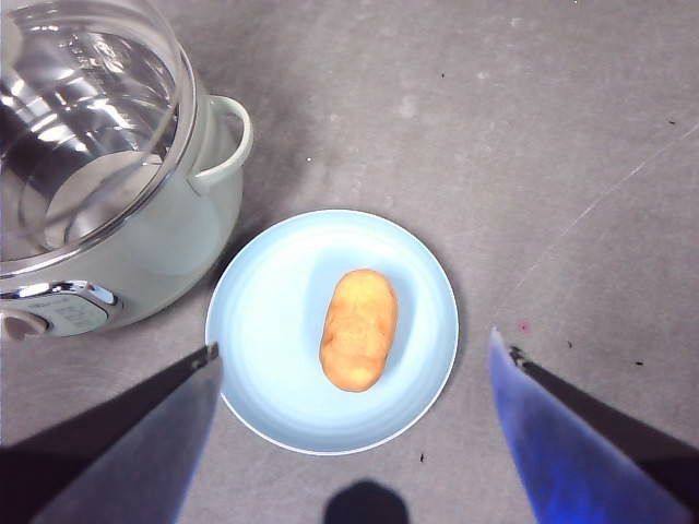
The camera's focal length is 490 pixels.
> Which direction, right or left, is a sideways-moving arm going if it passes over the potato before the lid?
left
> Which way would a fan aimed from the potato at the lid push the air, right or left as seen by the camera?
left
